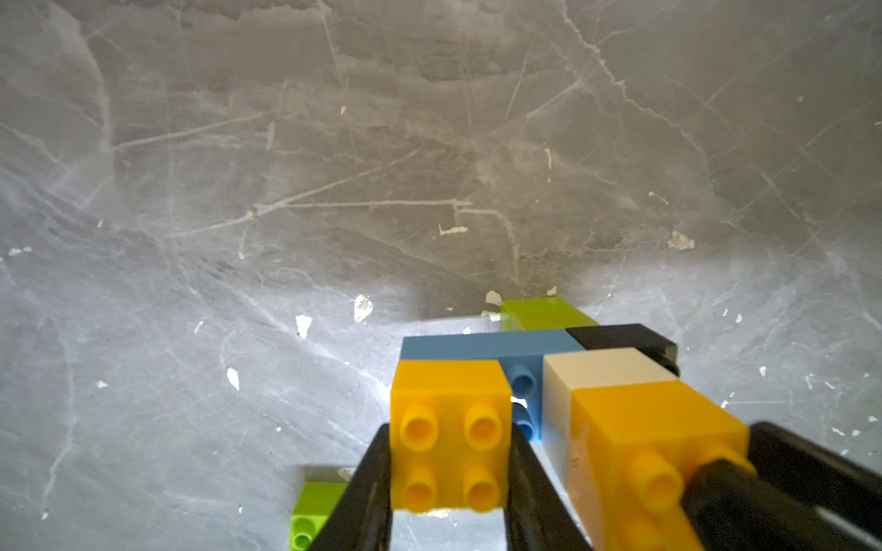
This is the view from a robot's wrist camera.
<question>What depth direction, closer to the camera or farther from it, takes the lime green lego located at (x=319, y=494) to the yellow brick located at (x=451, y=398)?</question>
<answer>closer</answer>
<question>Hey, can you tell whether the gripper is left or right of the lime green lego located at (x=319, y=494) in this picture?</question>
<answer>right</answer>
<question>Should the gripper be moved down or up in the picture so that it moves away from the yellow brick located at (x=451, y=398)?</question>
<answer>down</answer>
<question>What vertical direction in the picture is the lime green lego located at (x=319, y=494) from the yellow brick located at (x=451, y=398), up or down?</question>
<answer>down</answer>
